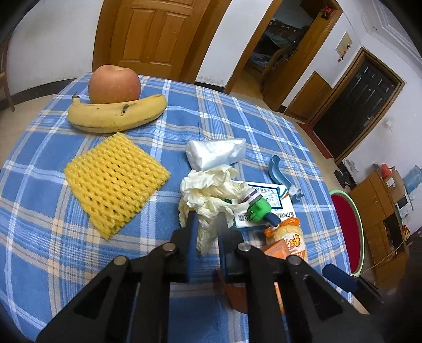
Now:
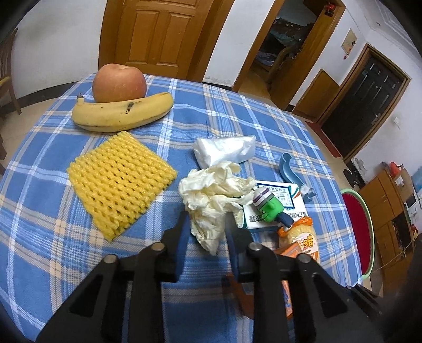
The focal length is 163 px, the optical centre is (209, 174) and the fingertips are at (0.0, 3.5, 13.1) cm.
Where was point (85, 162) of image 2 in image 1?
[81, 163]
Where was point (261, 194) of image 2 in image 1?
[250, 195]
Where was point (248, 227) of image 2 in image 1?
[237, 225]
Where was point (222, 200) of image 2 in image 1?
[217, 202]
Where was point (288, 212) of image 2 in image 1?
[276, 212]
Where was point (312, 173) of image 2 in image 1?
[301, 174]
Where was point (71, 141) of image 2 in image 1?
[67, 141]
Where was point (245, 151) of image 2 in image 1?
[235, 153]
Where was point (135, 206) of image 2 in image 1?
[131, 206]
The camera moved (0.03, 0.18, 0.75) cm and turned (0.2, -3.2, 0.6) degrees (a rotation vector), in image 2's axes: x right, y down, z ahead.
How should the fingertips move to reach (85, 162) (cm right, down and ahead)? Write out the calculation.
In image 1: (81, 163)
Lens distortion: too large to triangulate
Estimated depth ≈ 11.1 cm
Right of the camera ≈ -10.8 cm
Down from the camera ≈ -1.0 cm
From the fingertips = (right, down, depth) − fingertips = (-10.8, -1.0, 11.1) − (0.0, 3.5, 13.1) = (-10.8, -4.5, -2.0) cm
Between the fingers? no
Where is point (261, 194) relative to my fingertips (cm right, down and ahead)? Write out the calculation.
In image 1: (250, 195)
Lens distortion: small
With the camera's turn undone = (250, 195) rotated by (-0.2, 3.2, -0.6) degrees = (260, 195)
Disparity in x = 260 − 261 = -1 px, too small to triangulate
Estimated depth ≈ 12.7 cm
Right of the camera ≈ 4.3 cm
Down from the camera ≈ 1.6 cm
From the fingertips = (right, down, depth) − fingertips = (4.3, 1.6, 12.7) − (0.0, 3.5, 13.1) = (4.3, -1.9, -0.4) cm
Between the fingers? no
